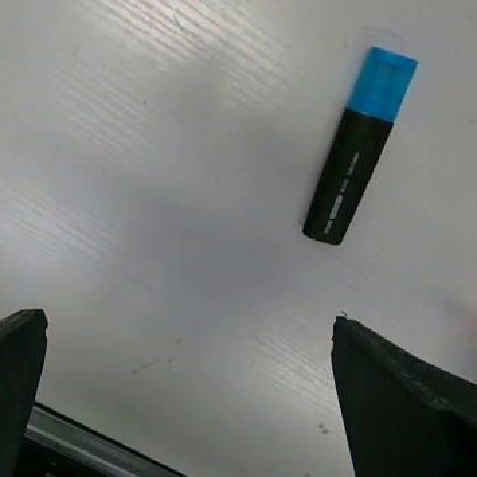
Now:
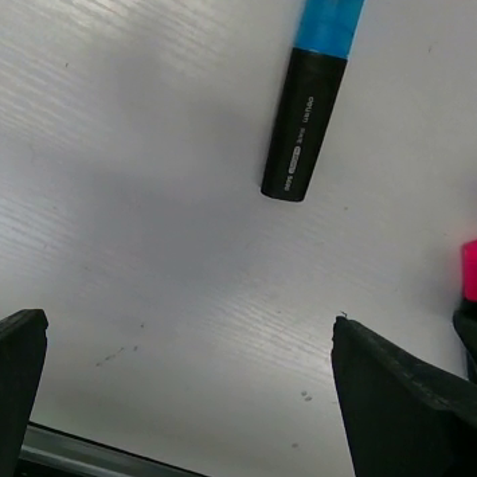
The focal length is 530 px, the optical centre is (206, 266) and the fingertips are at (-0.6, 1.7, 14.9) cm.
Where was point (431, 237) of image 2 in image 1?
[459, 292]
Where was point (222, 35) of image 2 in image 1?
[283, 90]
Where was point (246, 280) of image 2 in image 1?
[279, 311]
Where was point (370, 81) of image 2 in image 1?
[413, 143]
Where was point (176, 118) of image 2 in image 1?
[234, 159]
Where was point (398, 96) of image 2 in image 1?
[438, 159]
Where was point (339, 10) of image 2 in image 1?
[390, 79]
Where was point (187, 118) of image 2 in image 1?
[243, 160]
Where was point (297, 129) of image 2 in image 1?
[341, 179]
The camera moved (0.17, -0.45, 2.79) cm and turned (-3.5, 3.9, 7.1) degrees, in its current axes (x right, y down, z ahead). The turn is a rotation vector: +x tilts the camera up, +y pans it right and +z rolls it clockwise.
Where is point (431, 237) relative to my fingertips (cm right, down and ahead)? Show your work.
Match in image 1: (459, 292)
Lens distortion: small
With the camera's turn undone = (459, 292) rotated by (3.5, -3.9, -7.1) degrees = (415, 231)
Disparity in x = 415 - 431 = -16 px
Pixels from centre = 415 - 206 = 209 px
Depth = (focal length · move right - pixels from centre · move ahead) / disparity = (530 · 0.17 - 209 · 2.79) / (-16) = (90.1 - 583.11) / (-16) = -493.01 / (-16) = 30.8 cm
Right of the camera = (x - centre x) · depth / focal length = (431 - 206) · 30.8 / 530 = 13.1 cm
Down from the camera = (y - centre y) · depth / focal length = (237 - 266) · 30.8 / 530 = -1.7 cm
Offset = (right, down, depth) - fingertips = (13.1, -1.7, 30.8) - (-0.6, 1.7, 14.9) = (13.7, -3.4, 15.9) cm
Between the fingers? no
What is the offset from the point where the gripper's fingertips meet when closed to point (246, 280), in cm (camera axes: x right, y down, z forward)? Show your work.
Match in image 1: (279, 311)
Lens distortion: small
With the camera's turn undone = (279, 311) rotated by (3.5, -3.9, -7.1) degrees = (245, 271)
Disparity in y = 271 - 280 = -9 px, too small to triangulate
Depth by eye ≈ 30.3 cm
Right of the camera = (x - centre x) · depth / focal length = (246 - 206) · 30.3 / 530 = 2.3 cm
Down from the camera = (y - centre y) · depth / focal length = (280 - 266) · 30.3 / 530 = 0.8 cm
Offset = (right, down, depth) - fingertips = (2.3, 0.8, 30.3) - (-0.6, 1.7, 14.9) = (2.9, -0.9, 15.4) cm
Between the fingers? no
